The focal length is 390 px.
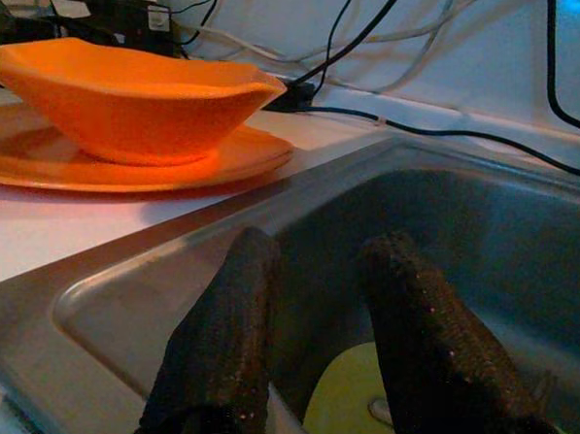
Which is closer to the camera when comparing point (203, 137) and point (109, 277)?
point (109, 277)

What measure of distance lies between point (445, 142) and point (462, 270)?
149 millimetres

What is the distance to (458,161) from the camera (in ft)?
1.265

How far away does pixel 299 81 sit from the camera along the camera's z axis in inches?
19.06

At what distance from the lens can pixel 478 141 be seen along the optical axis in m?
0.442

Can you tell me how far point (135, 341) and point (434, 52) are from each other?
46.0cm

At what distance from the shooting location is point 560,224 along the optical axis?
347 mm

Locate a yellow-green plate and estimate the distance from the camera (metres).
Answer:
(341, 405), 0.294 metres

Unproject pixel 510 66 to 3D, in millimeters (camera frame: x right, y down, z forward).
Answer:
(240, -164, 415)

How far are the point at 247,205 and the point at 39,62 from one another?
0.183 meters

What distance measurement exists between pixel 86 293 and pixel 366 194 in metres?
0.231

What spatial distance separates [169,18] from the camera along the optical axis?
61.8 cm

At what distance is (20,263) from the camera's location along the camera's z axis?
154 mm

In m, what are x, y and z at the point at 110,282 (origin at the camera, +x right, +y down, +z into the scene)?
(-0.067, 0.024, 0.145)

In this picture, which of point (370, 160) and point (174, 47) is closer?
point (370, 160)

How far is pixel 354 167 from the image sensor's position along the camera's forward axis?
0.331m

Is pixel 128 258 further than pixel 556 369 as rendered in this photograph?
No

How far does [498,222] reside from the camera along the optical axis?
37.0cm
